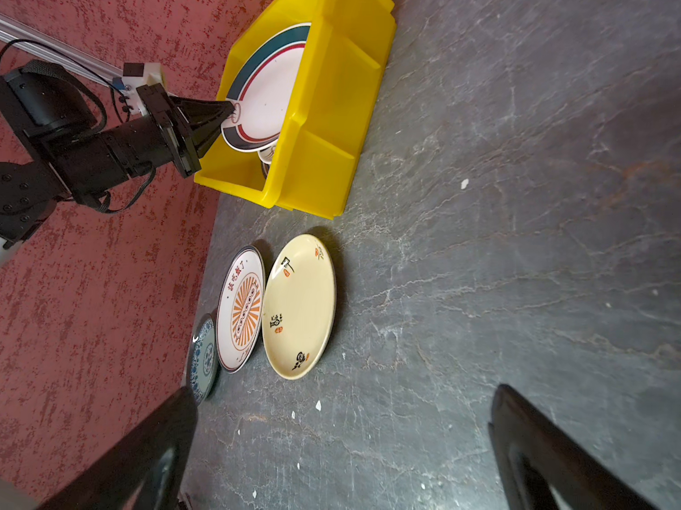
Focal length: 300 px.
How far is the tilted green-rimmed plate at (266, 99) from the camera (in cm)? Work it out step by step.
True span ~ 16.0 cm
Opposite edges: (242, 152), (277, 33)
Span in pixels = sqrt((277 - 242)**2 + (152 - 33)**2) = 124 px
Depth = focal length * true span / span in pixels = 300 * 16.0 / 124 = 38.7 cm
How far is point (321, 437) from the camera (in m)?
0.293
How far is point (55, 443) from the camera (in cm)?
57.9
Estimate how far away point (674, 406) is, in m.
0.129
